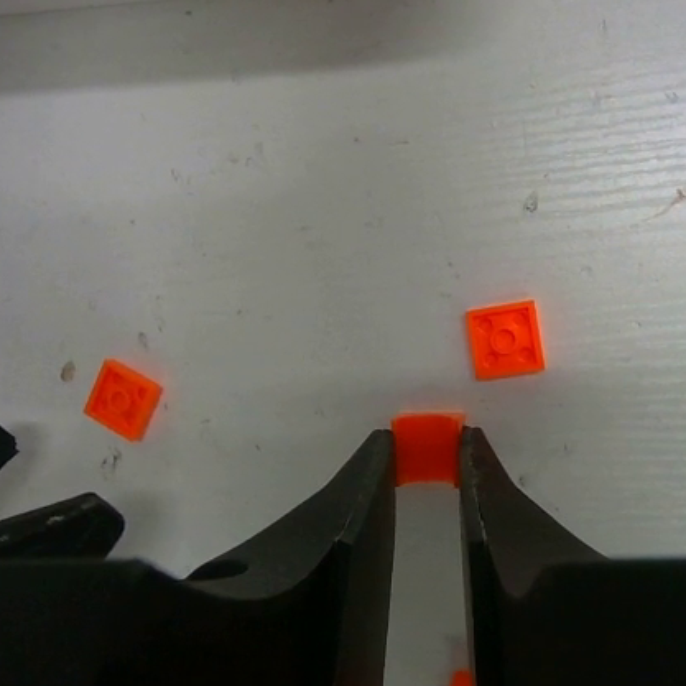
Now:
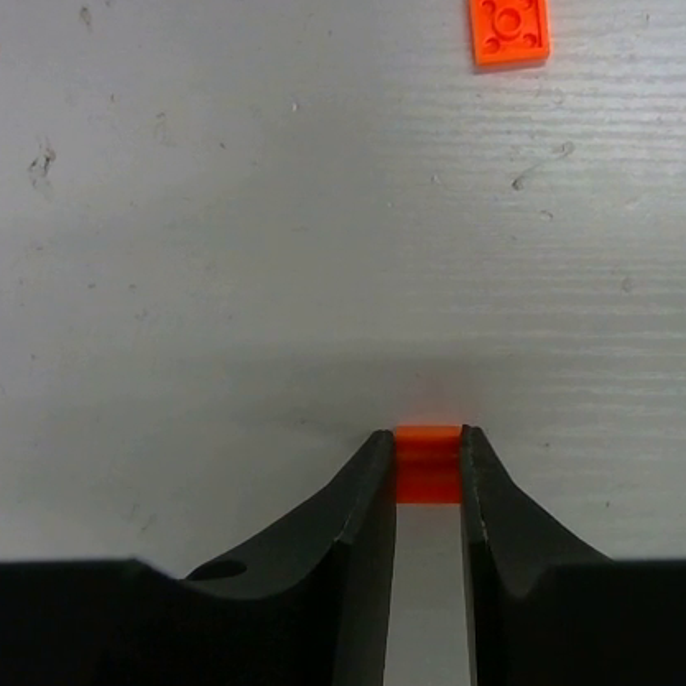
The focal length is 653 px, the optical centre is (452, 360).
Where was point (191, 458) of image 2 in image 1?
out of view
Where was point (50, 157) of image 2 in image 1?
[116, 456]
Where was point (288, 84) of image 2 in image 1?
[311, 394]
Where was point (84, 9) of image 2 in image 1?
[142, 334]
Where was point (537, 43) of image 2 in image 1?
[532, 357]
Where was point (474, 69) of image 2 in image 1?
[477, 378]
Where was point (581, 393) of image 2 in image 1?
hidden
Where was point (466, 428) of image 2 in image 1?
on the gripper
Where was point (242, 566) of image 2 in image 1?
on the gripper
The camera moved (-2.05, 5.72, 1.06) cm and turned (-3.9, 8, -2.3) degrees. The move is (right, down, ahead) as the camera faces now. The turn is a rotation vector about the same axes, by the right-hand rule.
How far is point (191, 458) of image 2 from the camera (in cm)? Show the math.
Same point in image 1: out of view, so can't triangulate
Estimated depth ≈ 15.7 cm
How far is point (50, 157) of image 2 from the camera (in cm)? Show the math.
Same point in image 1: (116, 456)
Lens distortion: small
Without the rotation = (116, 456) rotated by (3.9, -8, 2.3) degrees = (-9, 401)
Disparity in y = 401 − 157 = 244 px
Pixels from centre = 401 − 360 = 41 px
Depth = (focal length × move down − pixels from centre × move ahead) / disparity = (653 × 5.72 − 41 × 1.06) / 244 = (3735.16 − 43.46) / 244 = 3691.7 / 244 = 15.1 cm
